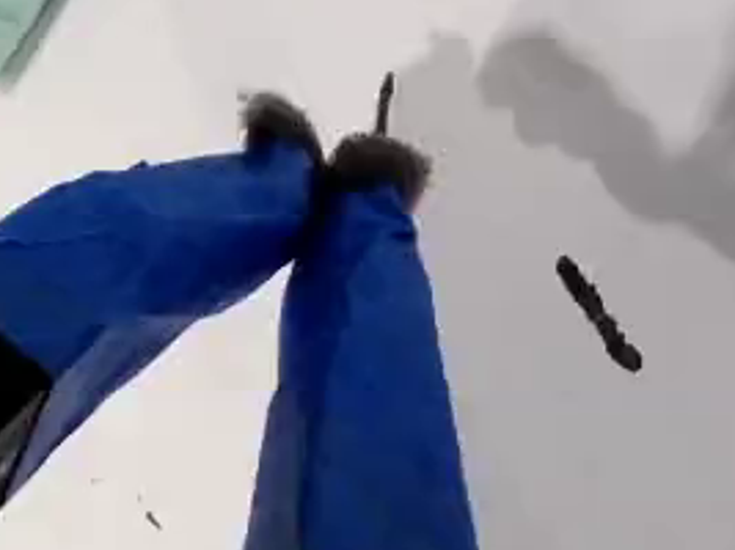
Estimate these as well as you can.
<question>Say how far the surface at (562,67) is from the surface at (373,70).
[A] 1.3 cm
[B] 2.0 cm
[C] 4.7 cm
[D] 3.1 cm</question>
<answer>D</answer>
<question>Of the surface at (298,103) and the surface at (648,347), which sits deeper in the scene?
[A] the surface at (298,103)
[B] the surface at (648,347)</question>
<answer>A</answer>
<question>How far back from the lens is the surface at (373,70)?
[A] 19.0 cm
[B] 8.8 cm
[C] 41.0 cm
[D] 4.1 cm</question>
<answer>A</answer>
<question>For this photo, is the surface at (667,496) or the surface at (53,122) closer to the camera?
[A] the surface at (667,496)
[B] the surface at (53,122)</question>
<answer>A</answer>
<question>What distance is the surface at (562,67) from the camera at?
[A] 17.0 cm
[B] 10.4 cm</question>
<answer>A</answer>
